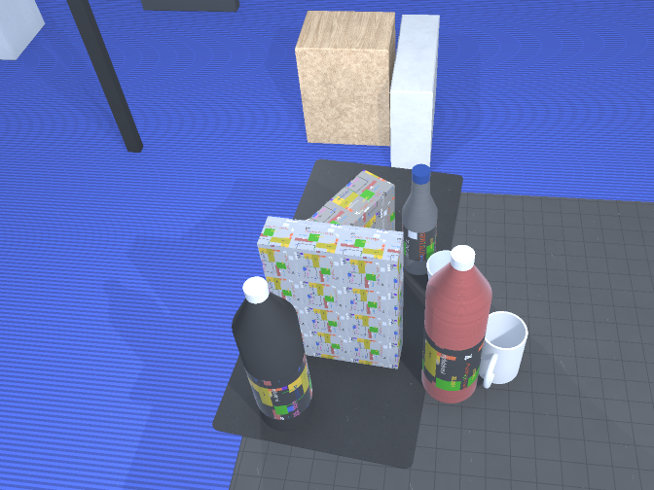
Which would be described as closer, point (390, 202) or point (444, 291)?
point (444, 291)

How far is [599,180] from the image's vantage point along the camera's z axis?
2.31 meters

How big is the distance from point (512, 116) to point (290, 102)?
2.967 feet

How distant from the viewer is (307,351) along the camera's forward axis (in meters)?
1.10

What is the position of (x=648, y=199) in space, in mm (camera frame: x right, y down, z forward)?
(1106, -155, 2232)

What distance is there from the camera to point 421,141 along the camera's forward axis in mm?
2298

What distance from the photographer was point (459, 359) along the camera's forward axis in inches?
36.53

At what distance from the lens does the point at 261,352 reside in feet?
2.79

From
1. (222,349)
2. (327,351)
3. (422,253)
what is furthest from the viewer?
(222,349)

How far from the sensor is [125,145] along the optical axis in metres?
2.65

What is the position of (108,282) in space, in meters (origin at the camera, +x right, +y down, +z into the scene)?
(-0.716, 0.123, 2.191)

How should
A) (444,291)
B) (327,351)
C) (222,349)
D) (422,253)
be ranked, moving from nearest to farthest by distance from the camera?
1. (444,291)
2. (327,351)
3. (422,253)
4. (222,349)

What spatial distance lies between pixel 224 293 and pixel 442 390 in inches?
48.35

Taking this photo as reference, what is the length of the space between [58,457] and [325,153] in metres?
1.38

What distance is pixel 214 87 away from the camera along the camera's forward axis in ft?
9.42

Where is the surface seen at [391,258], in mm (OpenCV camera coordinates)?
(86, 17, 870)

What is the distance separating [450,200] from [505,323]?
1.176 ft

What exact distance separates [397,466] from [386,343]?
0.18 m

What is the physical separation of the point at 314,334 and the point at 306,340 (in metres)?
0.03

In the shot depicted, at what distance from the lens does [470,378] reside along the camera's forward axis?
983mm

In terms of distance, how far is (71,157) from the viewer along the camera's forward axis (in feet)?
8.64

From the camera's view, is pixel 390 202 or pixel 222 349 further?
pixel 222 349
